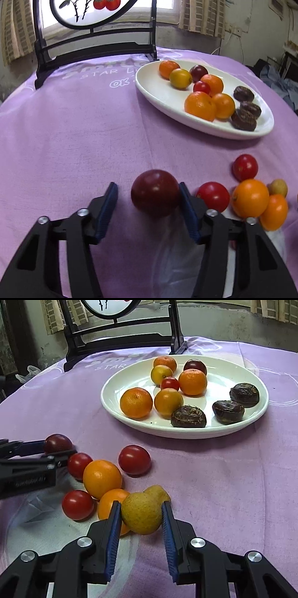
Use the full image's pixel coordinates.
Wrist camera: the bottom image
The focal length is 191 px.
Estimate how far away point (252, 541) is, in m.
0.13
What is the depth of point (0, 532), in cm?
16.9
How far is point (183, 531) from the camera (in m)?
0.09
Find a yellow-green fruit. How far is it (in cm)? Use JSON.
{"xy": [142, 512], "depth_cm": 10.6}
